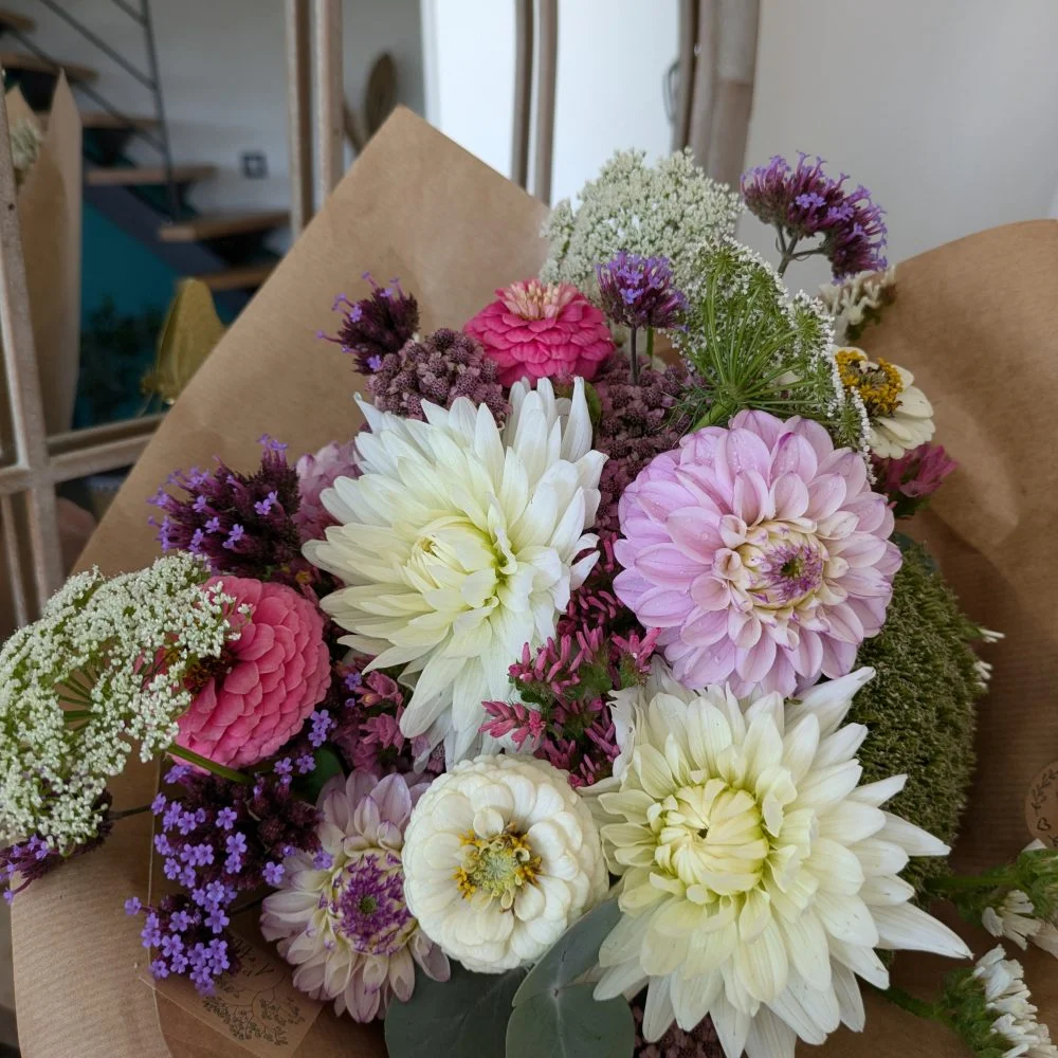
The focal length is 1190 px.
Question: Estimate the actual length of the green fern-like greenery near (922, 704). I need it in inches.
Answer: 5.1 in

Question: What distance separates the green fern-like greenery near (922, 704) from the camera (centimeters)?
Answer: 44.7 cm

